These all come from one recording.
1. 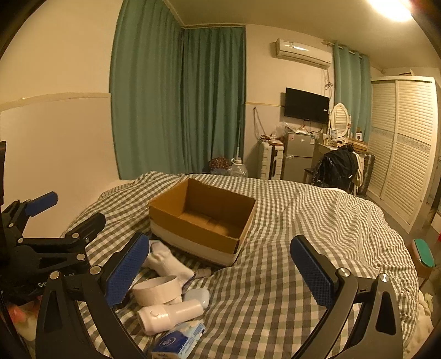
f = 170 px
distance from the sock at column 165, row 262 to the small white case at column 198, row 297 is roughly 0.09 m
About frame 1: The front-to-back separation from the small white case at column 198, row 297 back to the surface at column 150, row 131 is 1.18 m.
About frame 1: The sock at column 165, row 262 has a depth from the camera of 0.29 m.
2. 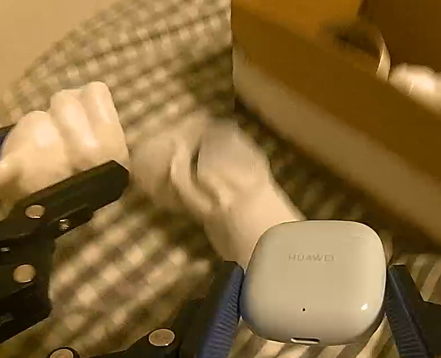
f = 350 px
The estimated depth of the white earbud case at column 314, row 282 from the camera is 0.10 m.
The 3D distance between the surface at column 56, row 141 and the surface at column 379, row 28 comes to 0.33 m.
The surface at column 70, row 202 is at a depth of 0.12 m.
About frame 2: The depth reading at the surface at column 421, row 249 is 0.21 m.
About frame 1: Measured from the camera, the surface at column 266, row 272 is 0.25 m away.
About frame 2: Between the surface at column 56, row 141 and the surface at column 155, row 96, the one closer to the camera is the surface at column 56, row 141.
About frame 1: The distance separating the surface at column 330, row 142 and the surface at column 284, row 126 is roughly 0.73 m.
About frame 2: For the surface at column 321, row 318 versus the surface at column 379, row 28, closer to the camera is the surface at column 321, row 318.
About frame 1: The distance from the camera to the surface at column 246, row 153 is 2.47 m.
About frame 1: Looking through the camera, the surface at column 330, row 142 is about 2.02 m away.
